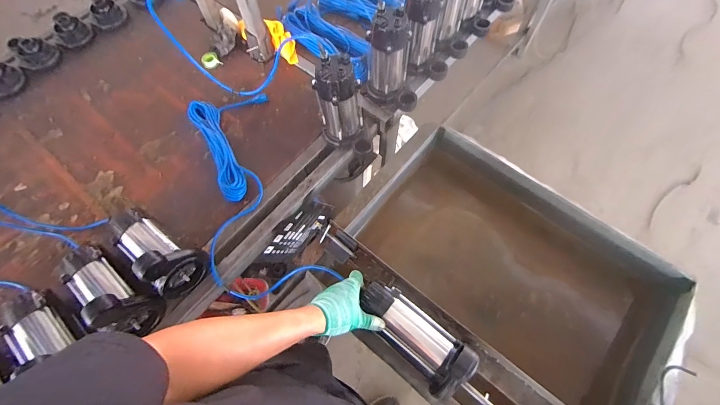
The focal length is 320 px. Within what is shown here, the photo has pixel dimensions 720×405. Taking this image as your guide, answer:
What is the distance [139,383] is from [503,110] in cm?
195.7

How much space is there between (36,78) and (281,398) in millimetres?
1305

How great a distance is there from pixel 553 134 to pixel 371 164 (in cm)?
129.4

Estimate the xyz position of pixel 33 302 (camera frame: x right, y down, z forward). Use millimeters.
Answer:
(-693, 211, 671)

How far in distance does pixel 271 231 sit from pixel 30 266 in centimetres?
59.1

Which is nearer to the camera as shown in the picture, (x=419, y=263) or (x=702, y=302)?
(x=419, y=263)

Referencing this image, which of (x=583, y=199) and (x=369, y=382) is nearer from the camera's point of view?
(x=369, y=382)

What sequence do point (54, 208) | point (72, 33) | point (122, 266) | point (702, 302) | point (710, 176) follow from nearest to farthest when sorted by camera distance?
point (122, 266) < point (54, 208) < point (72, 33) < point (702, 302) < point (710, 176)

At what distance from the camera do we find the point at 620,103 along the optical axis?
1.776 metres

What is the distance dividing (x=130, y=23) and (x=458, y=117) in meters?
1.544

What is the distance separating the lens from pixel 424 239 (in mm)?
931

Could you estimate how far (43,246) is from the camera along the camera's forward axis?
2.564 ft

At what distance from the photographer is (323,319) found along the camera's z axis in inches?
20.34

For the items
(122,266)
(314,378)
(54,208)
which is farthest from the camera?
(54,208)

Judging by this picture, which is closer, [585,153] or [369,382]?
[369,382]

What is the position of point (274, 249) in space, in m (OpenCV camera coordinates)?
(-0.357, 0.195, 1.315)

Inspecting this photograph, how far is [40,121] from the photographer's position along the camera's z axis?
0.950 meters

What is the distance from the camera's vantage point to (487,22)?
3.413 feet

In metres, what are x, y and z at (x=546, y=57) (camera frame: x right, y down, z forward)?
(1.162, -0.904, 1.974)

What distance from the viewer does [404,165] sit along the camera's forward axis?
2.827 ft

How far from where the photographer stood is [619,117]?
1.722m

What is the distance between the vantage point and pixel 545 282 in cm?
87.2

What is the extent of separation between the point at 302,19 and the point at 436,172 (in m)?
0.672
